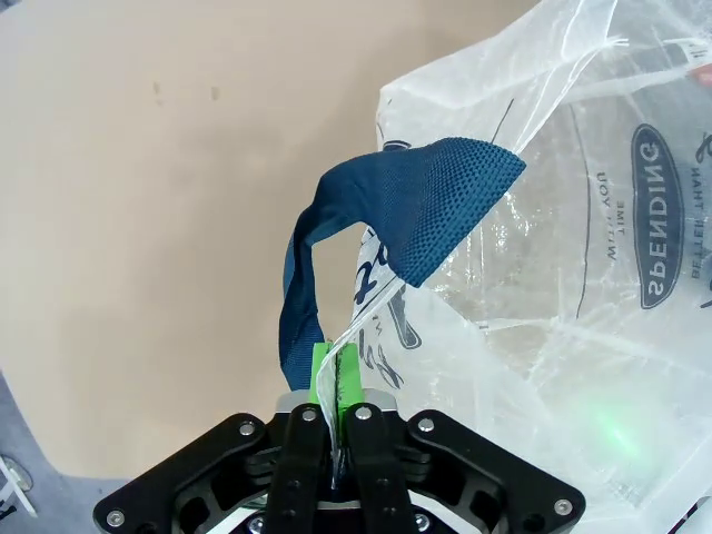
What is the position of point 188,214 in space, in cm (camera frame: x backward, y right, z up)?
(-34.7, -15.4, 5.4)

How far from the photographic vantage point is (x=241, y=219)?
0.35 metres

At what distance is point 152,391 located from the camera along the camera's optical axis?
0.39 m

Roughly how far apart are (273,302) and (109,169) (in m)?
0.21

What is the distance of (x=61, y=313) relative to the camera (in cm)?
35.6

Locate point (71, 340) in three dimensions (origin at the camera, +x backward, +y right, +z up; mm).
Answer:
(-365, -314, -76)

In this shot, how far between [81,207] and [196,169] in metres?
0.13

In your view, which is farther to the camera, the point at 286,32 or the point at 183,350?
the point at 183,350

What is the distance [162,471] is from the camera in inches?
3.25

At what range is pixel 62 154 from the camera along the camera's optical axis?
0.32 meters

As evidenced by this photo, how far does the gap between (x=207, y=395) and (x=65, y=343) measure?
0.586 feet

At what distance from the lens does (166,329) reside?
1.223ft

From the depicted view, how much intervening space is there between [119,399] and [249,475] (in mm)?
384

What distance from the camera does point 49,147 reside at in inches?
12.27

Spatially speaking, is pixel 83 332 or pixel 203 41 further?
pixel 83 332

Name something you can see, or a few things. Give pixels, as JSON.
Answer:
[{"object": "navy strap handle", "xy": [389, 211]}]

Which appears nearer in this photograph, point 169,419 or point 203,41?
point 203,41

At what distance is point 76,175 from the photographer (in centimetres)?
32.4
